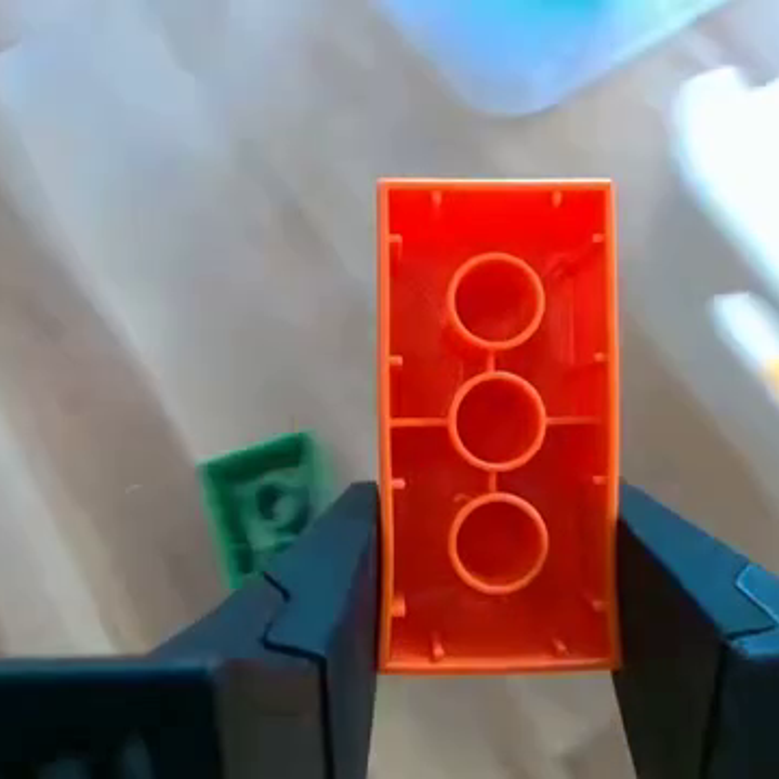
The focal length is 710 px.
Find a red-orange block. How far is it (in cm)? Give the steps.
Position in the image: (496, 247)
Edges: (498, 182), (498, 671)
Size in the image = 671 − 182 = 489 px
Real size ≈ 6.3 cm
Distance from the camera = focal length × real size / size in the image = 710 × 6.3 / 489 = 9.1 cm
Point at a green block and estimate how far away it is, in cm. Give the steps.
Position in the image: (265, 485)
Edges: (215, 526), (328, 488)
Size in the image = √((328 − 215)² + (526 − 488)²) = 119 px
Real size ≈ 3.1 cm
Distance from the camera = focal length × real size / size in the image = 710 × 3.1 / 119 = 18.5 cm
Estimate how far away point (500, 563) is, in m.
0.093
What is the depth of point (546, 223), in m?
0.095
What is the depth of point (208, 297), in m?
0.227
